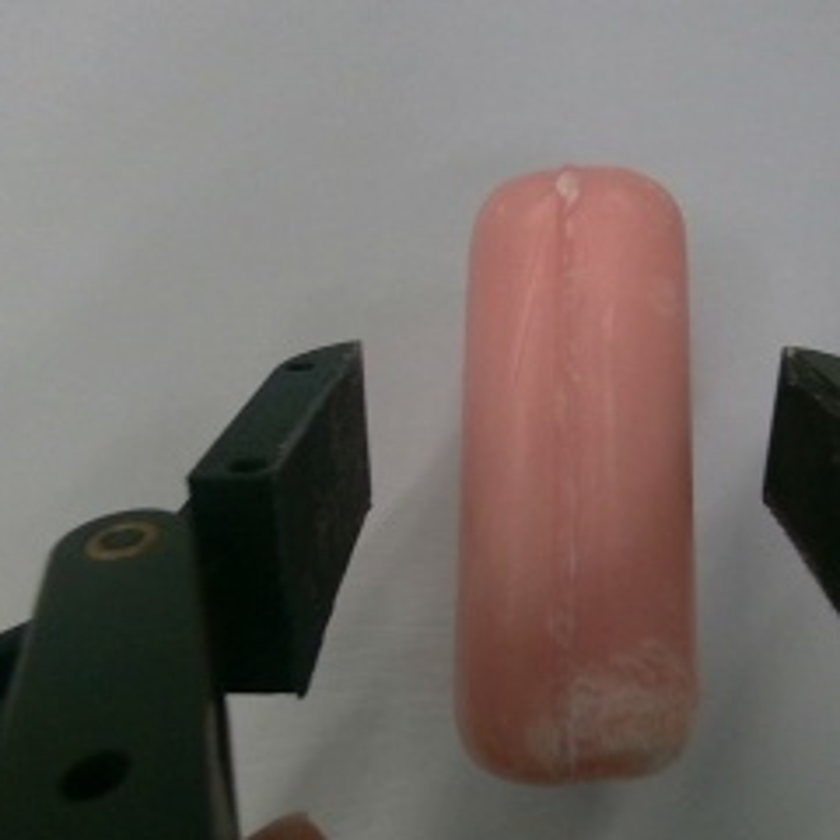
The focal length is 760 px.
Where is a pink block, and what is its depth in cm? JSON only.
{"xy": [575, 691], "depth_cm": 8.6}
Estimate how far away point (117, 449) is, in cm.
14.4
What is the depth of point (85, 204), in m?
0.15
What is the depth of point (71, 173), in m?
0.15
